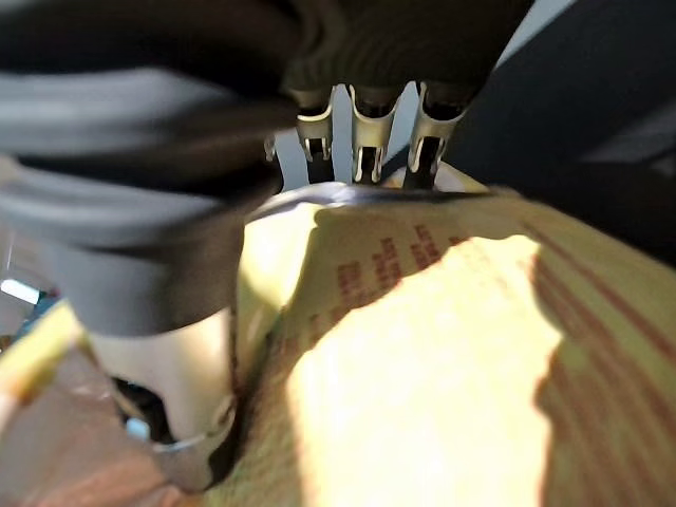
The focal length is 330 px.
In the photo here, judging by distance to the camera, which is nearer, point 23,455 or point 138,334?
point 138,334

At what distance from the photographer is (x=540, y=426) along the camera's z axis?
69 millimetres

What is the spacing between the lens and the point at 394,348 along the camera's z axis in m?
0.087

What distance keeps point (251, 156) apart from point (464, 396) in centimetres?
6.9

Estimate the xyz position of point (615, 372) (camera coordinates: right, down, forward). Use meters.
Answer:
(0.064, 0.022, 0.073)

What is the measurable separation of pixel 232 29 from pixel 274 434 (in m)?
0.082

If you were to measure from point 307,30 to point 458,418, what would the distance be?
0.086 metres

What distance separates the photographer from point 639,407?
0.067m

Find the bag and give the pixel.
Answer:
(423, 360)

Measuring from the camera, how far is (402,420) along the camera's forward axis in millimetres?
75

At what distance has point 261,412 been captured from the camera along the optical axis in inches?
3.44

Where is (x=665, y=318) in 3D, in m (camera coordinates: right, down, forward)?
(0.083, 0.012, 0.080)

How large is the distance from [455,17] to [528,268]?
0.068 meters

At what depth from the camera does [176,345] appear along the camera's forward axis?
66mm

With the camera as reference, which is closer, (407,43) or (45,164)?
(45,164)

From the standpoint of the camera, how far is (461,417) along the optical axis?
75 mm

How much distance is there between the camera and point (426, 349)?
0.085 meters

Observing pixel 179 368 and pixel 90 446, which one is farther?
pixel 90 446
